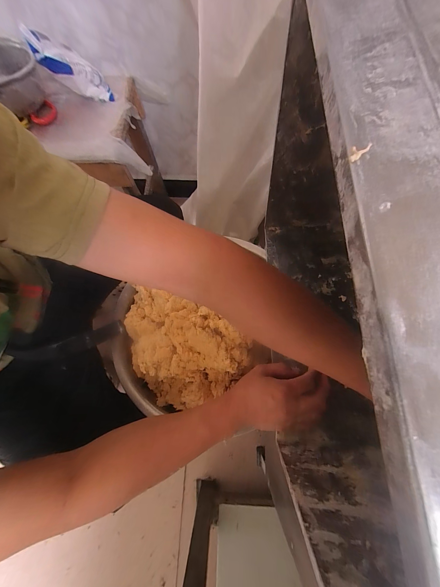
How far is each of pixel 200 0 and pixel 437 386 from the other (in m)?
1.047

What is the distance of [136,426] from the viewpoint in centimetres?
31.8

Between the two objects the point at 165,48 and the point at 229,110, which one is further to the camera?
the point at 165,48

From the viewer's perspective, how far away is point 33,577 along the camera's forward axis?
56.2 cm

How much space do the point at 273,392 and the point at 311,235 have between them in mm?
292

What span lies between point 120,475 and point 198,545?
304 mm

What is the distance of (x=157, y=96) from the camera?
58.0 cm

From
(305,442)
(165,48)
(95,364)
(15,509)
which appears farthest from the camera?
(165,48)

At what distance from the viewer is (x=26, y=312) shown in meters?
0.390

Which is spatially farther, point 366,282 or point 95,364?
point 95,364

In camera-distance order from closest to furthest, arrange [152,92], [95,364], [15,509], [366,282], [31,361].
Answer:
[366,282]
[15,509]
[31,361]
[95,364]
[152,92]

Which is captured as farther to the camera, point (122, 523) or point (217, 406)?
point (122, 523)

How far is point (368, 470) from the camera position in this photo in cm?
23.4

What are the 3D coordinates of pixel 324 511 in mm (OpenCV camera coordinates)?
(85, 177, 170)

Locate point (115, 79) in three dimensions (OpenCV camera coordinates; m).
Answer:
(-0.271, -0.556, 0.544)

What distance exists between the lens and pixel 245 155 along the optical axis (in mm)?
506

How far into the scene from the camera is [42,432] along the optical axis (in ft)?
1.257

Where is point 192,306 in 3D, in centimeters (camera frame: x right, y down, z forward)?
(-5.1, 2.4, 39.2)

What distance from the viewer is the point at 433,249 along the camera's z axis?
62mm

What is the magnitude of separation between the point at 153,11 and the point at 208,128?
0.266 m

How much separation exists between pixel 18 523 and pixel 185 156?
88.4 cm

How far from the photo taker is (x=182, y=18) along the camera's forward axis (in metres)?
0.455

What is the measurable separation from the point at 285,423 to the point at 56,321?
51.8 centimetres
